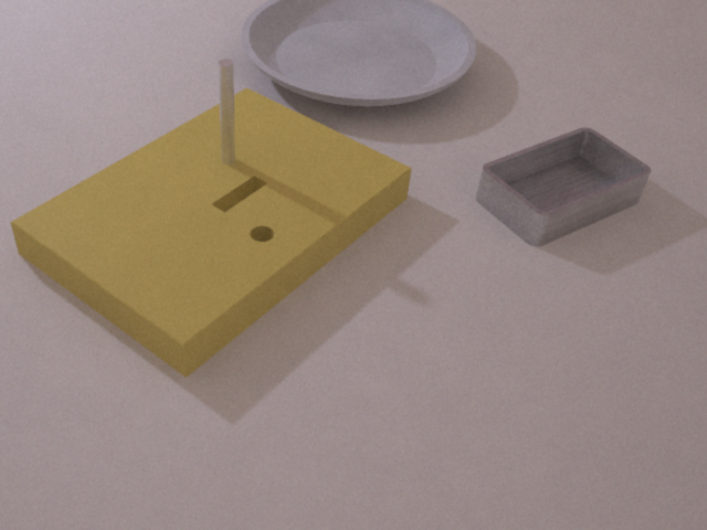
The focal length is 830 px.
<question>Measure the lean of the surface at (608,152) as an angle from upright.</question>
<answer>~0 deg</answer>
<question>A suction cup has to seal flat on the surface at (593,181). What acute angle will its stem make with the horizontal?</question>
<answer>~90 deg</answer>
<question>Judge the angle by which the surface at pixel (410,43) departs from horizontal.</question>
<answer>~0 deg</answer>
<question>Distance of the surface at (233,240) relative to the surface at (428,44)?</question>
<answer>~9 inches</answer>
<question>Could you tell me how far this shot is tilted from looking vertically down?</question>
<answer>~47 deg</answer>
